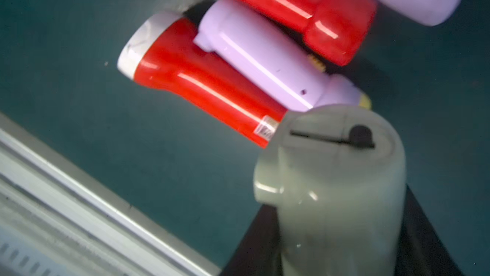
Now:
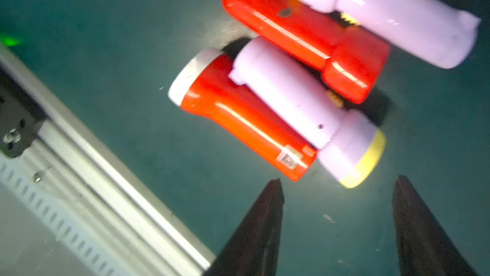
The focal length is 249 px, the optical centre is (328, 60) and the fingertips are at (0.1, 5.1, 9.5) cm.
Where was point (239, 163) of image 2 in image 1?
[208, 143]
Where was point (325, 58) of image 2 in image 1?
[307, 18]
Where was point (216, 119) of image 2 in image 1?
[180, 93]
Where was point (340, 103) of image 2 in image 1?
[323, 67]
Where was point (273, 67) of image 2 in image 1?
[247, 30]
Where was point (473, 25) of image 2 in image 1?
out of view
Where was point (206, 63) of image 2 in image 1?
[163, 27]
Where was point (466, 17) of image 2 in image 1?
out of view
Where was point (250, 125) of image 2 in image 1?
[220, 97]
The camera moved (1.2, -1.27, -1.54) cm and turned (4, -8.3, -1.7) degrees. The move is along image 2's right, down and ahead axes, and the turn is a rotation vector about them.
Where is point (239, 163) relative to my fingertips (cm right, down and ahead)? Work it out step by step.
In image 1: (208, 143)
Lens distortion: small, but non-square pixels can throw off triangulation
Depth by eye ≈ 23.8 cm
Right of the camera ≈ -8.5 cm
Down from the camera ≈ 9.2 cm
Offset = (right, down, depth) - fingertips = (-8.5, 9.2, 23.8) - (0.1, 5.1, 9.5) = (-8.6, 4.1, 14.3) cm
Would closing now pinch that exact spot? no
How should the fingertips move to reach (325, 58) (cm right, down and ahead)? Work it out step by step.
In image 1: (307, 18)
Lens distortion: small, but non-square pixels can throw off triangulation
Depth by eye ≈ 17.0 cm
Right of the camera = (x - centre x) * depth / focal length = (325 - 328) * 17.0 / 249 = -0.2 cm
Down from the camera = (y - centre y) * depth / focal length = (58 - 60) * 17.0 / 249 = -0.1 cm
Offset = (right, down, depth) - fingertips = (-0.2, -0.1, 17.0) - (0.1, 5.1, 9.5) = (-0.3, -5.2, 7.5) cm
Would closing now pinch that exact spot? no
